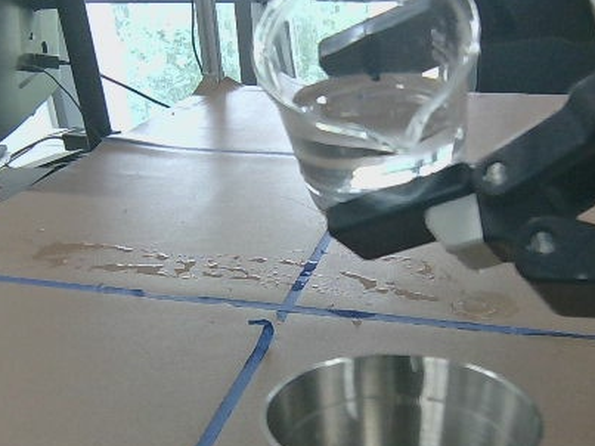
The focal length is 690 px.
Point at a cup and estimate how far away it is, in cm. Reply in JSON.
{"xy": [366, 47], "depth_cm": 16.1}
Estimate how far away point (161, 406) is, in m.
0.464
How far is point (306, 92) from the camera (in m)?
0.158
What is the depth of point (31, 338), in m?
0.543
